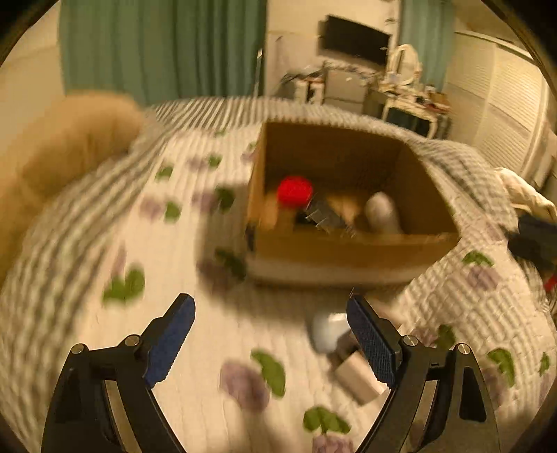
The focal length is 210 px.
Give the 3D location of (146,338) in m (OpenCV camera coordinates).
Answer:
(-0.048, 0.039, 0.066)

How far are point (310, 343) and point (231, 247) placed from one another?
14.1 cm

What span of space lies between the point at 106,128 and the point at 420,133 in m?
2.843

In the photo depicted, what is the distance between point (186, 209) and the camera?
0.266 m

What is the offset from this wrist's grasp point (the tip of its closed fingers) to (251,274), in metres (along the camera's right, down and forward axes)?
(-0.018, 0.002, 0.084)

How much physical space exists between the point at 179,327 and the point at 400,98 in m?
2.369

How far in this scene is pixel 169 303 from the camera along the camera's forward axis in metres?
0.154

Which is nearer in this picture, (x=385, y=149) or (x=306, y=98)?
(x=385, y=149)

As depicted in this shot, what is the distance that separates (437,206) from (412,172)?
0.074 meters

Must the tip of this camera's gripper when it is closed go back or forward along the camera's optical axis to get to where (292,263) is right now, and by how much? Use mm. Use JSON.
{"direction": "forward", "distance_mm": 53}

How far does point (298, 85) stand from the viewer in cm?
149.6

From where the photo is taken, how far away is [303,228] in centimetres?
21.1

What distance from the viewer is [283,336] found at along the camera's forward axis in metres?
0.195

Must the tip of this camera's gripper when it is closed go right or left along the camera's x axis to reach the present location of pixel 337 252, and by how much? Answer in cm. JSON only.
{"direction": "right", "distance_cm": 5.5}

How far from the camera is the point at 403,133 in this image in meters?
0.552

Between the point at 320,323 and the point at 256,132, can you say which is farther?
the point at 256,132

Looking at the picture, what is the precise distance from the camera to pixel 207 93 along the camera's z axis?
1.870 m

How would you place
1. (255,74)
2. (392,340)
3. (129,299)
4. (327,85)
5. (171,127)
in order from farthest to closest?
(255,74), (327,85), (171,127), (129,299), (392,340)

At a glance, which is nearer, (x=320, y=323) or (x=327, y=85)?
(x=320, y=323)

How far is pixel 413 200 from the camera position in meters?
0.246

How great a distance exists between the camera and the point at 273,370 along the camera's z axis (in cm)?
16.4

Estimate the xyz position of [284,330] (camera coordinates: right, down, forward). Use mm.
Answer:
(14, 92, 199)

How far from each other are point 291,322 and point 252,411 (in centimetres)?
10.3

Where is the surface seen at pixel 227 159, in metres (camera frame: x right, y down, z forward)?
(-0.076, -0.142, 0.364)

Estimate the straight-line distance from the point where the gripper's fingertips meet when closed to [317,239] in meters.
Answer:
0.054

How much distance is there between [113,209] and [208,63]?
233.1 centimetres

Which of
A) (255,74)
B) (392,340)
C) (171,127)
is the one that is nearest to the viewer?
(392,340)
